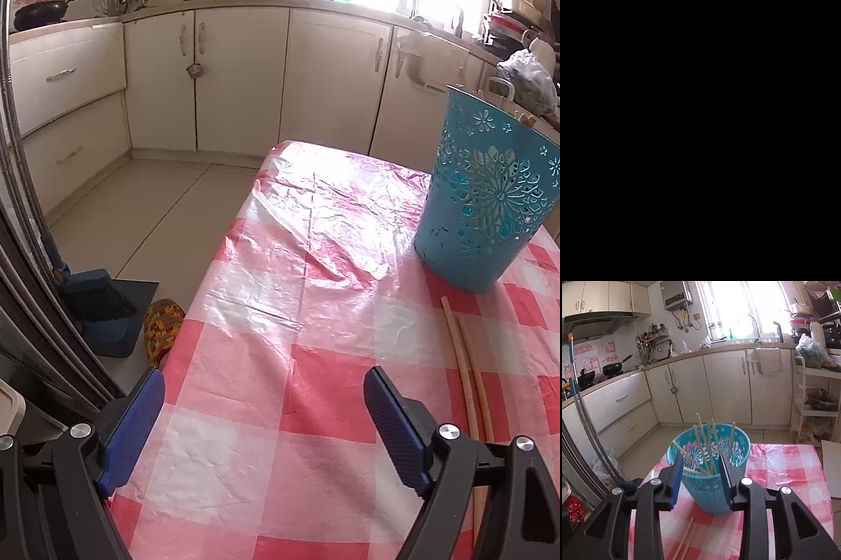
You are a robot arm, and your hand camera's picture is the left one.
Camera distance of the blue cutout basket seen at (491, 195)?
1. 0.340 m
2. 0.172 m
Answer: 2
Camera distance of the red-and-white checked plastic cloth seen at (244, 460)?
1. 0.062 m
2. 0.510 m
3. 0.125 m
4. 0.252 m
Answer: 3
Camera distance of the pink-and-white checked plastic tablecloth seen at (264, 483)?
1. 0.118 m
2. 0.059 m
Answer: 1
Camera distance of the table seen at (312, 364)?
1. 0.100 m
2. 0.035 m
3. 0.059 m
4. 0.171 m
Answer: 4
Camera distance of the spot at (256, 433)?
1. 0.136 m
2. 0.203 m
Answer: 1
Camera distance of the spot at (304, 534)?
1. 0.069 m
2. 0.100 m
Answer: 2
